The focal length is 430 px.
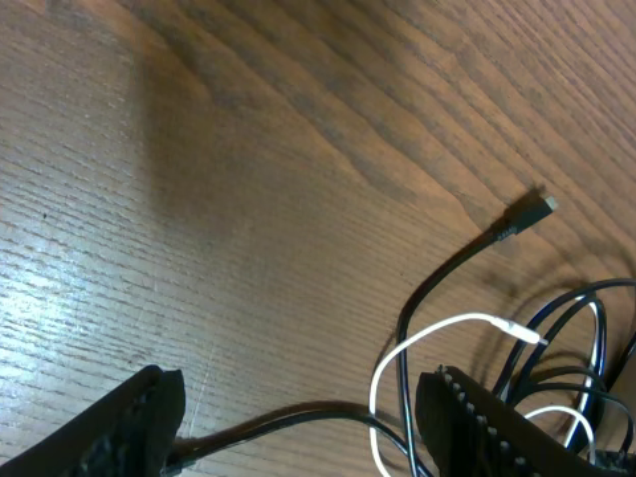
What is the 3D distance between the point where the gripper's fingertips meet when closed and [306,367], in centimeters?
11.9

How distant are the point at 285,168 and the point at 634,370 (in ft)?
0.978

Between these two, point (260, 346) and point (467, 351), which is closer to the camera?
point (260, 346)

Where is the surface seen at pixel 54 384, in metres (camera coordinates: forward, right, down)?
(0.169, -0.106, 0.059)

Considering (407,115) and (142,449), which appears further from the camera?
(407,115)

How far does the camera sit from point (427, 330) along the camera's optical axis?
0.229m

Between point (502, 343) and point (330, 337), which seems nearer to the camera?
point (330, 337)

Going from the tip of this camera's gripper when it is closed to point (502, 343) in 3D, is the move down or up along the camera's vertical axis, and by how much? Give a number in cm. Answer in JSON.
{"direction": "down", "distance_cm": 2.8}

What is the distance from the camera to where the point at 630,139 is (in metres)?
0.254

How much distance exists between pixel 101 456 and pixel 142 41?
139 millimetres

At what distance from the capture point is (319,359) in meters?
0.212

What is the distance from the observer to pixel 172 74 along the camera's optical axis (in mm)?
157

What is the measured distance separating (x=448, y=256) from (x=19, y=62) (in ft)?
0.657

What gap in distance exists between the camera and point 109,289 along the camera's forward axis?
0.168 m

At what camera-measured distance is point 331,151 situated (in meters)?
0.188

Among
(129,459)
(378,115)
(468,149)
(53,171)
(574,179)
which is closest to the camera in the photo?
(129,459)

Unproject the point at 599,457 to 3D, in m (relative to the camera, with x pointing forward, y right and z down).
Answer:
(0.295, 0.190, 0.149)

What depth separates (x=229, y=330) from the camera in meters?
0.191

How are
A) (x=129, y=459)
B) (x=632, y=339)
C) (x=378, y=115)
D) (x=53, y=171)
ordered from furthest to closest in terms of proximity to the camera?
(x=632, y=339) → (x=378, y=115) → (x=53, y=171) → (x=129, y=459)

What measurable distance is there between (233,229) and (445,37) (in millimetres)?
128

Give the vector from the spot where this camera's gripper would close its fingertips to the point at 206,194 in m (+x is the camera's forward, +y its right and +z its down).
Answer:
(0.077, -0.041, -0.052)

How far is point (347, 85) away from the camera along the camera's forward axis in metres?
0.183

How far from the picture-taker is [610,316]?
0.286 meters

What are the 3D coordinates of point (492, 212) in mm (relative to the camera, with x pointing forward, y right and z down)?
(229, 91, -14)

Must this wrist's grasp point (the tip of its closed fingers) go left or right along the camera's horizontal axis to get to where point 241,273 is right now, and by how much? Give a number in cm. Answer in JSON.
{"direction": "left", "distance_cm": 2.9}

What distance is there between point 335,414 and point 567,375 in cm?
16.7
